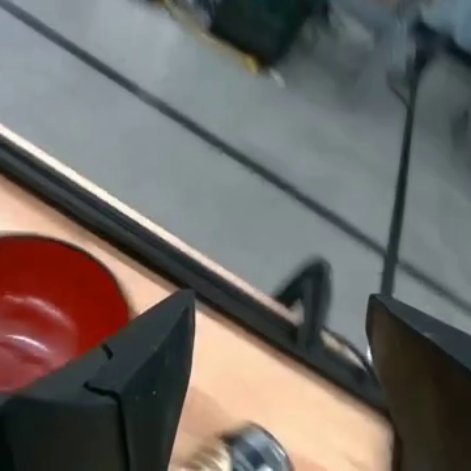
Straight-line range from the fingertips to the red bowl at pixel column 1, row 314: 200 millimeters.
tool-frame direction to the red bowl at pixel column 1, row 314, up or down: Down.
